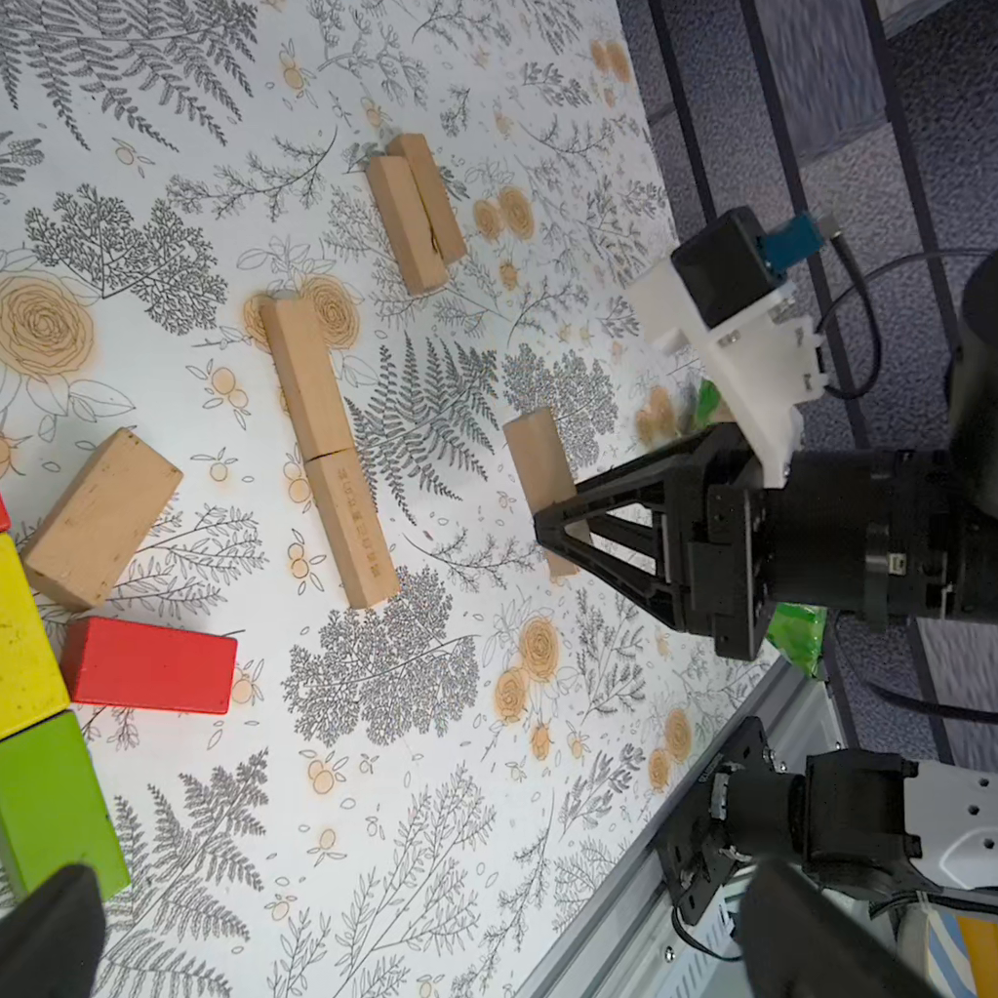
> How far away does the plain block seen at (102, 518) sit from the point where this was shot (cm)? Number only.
23.9
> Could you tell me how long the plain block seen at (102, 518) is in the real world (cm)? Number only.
6.2
